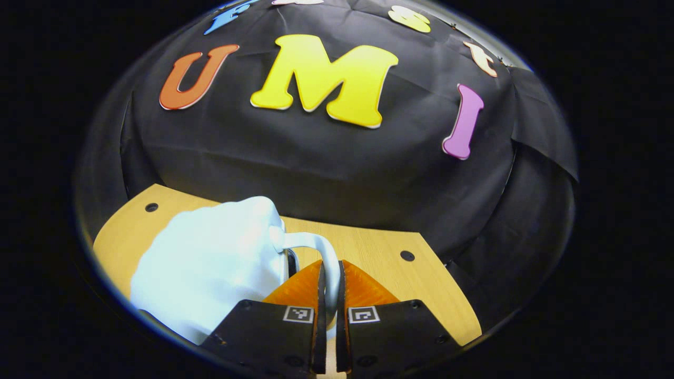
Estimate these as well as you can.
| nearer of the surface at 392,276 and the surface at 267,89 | The surface at 267,89 |
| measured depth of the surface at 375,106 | 28.8 centimetres |
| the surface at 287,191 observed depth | 37.5 centimetres |
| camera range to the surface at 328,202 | 40.4 centimetres |
